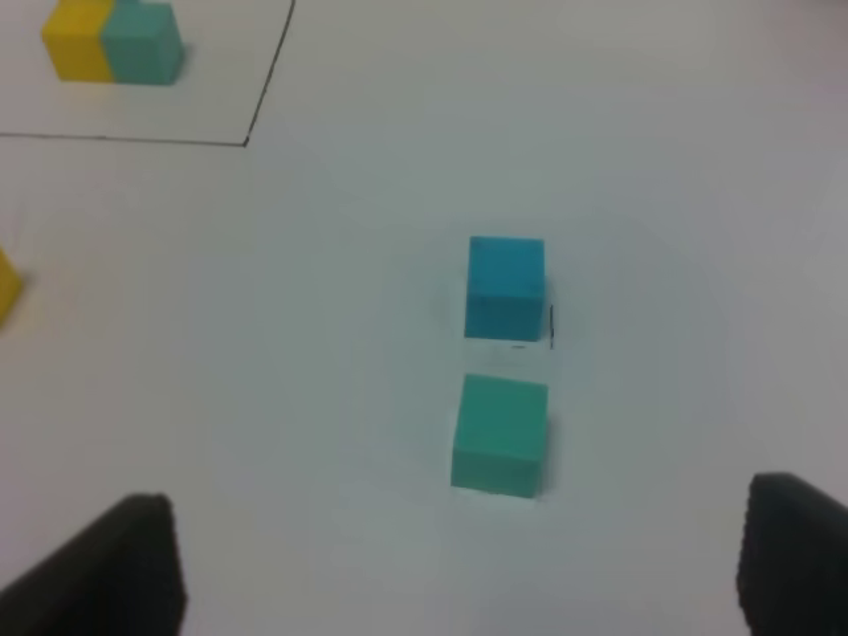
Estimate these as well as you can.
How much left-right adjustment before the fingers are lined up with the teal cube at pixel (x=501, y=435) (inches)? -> right: 1.5 inches
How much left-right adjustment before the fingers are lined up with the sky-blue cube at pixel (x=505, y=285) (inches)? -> right: 1.9 inches
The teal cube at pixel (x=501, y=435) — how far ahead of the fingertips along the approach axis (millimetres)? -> 216 millimetres
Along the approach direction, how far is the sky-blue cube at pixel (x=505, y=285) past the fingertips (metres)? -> 0.292 metres
